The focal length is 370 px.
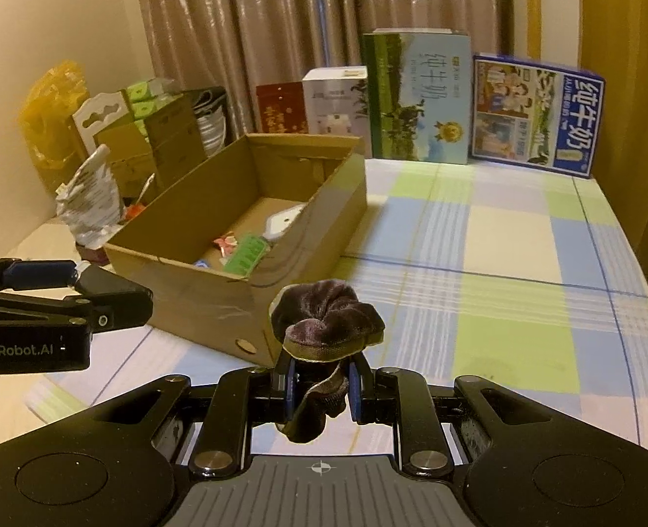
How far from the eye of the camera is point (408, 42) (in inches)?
22.63

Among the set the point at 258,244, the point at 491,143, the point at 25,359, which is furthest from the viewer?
the point at 491,143

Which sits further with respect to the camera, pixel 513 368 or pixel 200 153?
pixel 200 153

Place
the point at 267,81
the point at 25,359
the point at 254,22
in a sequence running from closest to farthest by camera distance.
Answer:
the point at 25,359 < the point at 254,22 < the point at 267,81

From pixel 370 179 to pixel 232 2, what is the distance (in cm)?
138.8

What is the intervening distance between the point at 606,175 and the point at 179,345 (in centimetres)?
96.7

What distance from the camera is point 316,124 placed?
0.743m

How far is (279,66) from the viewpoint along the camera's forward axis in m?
1.592

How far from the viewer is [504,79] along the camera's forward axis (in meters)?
0.592

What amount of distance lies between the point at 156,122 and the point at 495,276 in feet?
4.037

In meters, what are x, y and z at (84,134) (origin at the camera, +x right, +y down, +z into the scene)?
(-0.984, -0.534, 1.215)

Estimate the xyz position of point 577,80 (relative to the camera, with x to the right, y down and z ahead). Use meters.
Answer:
(0.491, -0.354, 0.520)

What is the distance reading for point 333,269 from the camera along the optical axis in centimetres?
50.3

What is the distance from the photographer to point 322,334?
0.388ft

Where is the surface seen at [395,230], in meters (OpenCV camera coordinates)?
(0.109, -0.050, 0.557)

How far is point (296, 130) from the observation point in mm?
782

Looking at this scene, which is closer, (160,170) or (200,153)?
(160,170)

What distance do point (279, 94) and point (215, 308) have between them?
21.91 inches

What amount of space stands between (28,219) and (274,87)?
55.39 inches

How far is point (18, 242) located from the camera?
4.146ft

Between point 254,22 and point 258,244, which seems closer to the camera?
point 258,244

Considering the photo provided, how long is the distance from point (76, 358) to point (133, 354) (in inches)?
13.45

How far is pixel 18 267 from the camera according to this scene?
0.561 ft
